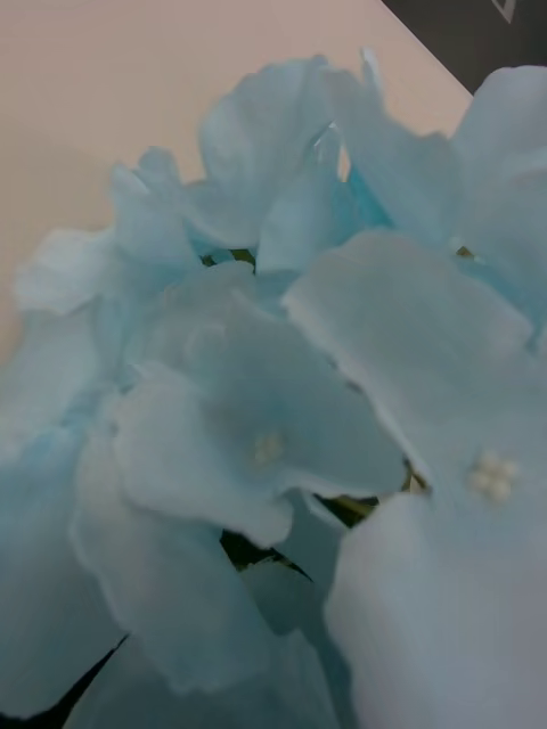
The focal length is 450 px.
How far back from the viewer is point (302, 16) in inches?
7.38

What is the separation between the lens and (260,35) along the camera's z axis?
0.17 meters

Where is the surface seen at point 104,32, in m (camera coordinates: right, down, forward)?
(-0.054, -0.108, 0.143)

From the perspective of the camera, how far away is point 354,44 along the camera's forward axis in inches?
7.93

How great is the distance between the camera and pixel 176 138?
0.15 meters

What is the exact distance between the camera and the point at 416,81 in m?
0.22

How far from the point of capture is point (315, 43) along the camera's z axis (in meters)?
0.19

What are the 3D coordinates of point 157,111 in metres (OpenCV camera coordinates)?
(-0.038, -0.085, 0.149)

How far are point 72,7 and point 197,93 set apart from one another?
0.143ft

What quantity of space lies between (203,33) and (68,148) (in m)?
0.07

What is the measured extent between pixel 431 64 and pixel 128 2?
0.16 meters

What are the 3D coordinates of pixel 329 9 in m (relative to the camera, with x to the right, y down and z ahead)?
(0.026, -0.158, 0.196)

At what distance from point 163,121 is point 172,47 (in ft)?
0.10

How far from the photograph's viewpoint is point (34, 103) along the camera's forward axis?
0.13 m

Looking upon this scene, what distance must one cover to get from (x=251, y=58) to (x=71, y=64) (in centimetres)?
6.9

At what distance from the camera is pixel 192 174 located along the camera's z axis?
0.15 meters

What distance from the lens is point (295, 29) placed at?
184 mm
